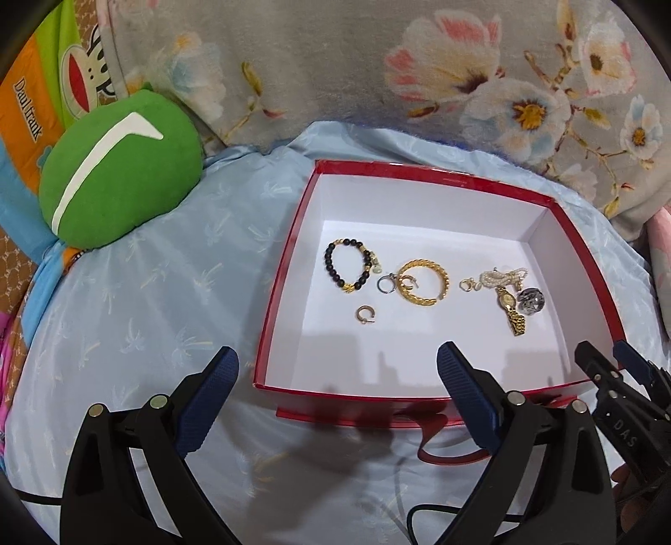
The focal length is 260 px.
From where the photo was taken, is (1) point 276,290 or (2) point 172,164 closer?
(1) point 276,290

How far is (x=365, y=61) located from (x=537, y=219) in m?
0.345

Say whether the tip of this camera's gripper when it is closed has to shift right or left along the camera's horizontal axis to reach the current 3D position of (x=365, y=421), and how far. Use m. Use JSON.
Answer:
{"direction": "right", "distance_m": 0.024}

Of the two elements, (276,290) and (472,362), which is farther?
(472,362)

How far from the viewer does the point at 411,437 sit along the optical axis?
17.5 cm

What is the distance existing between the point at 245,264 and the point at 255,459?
21.2 centimetres

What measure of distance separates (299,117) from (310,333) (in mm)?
366

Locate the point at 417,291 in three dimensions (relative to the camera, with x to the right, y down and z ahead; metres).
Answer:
(0.089, 0.020, 0.268)

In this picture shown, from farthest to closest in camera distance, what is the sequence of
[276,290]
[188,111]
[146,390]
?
[188,111], [146,390], [276,290]

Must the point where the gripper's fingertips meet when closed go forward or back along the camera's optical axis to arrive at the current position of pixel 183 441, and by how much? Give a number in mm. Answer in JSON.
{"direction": "back", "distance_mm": 75}

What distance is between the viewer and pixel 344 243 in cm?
30.9

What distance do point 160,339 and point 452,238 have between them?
372 mm

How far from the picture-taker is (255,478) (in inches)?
5.92

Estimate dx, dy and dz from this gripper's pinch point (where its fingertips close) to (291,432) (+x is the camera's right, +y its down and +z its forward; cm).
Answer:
(-3.5, 9.6, 4.9)

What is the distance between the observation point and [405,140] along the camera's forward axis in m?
0.347

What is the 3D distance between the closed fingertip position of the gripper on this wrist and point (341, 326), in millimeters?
116

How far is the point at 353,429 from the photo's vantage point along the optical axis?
182mm

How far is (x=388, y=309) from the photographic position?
25.5cm

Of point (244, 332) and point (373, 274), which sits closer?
point (244, 332)

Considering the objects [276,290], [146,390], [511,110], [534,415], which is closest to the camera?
[534,415]

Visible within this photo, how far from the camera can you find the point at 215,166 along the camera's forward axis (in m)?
0.444

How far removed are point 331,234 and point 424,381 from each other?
203mm

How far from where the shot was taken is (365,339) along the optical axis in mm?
237

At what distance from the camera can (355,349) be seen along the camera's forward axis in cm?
23.0

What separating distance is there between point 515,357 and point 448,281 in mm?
116

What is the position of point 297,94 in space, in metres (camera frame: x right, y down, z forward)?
(-0.064, -0.298, 0.354)

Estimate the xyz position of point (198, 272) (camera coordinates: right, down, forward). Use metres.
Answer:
(-0.166, 0.001, 0.282)
